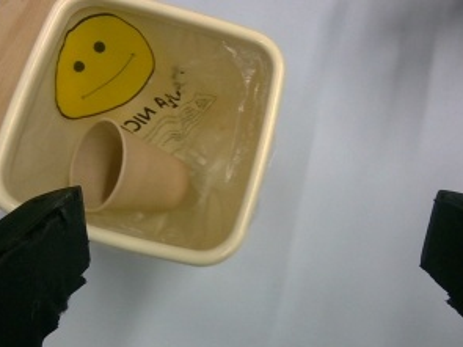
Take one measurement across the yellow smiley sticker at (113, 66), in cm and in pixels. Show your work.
Actual span ≈ 6.9 cm
Endpoints: (57, 66), (154, 66)
Span in pixels = 154 − 57 = 97 px
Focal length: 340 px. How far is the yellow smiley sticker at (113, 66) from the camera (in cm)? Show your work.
Depth = focal length × actual span ÷ span in pixels = 340 × 6.9 ÷ 97 = 24.2 cm
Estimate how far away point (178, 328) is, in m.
0.325
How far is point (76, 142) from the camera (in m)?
0.273
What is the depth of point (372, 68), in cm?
38.1
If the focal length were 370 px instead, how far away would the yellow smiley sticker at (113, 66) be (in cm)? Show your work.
Depth = focal length × actual span ÷ span in pixels = 370 × 6.9 ÷ 97 = 26.3 cm
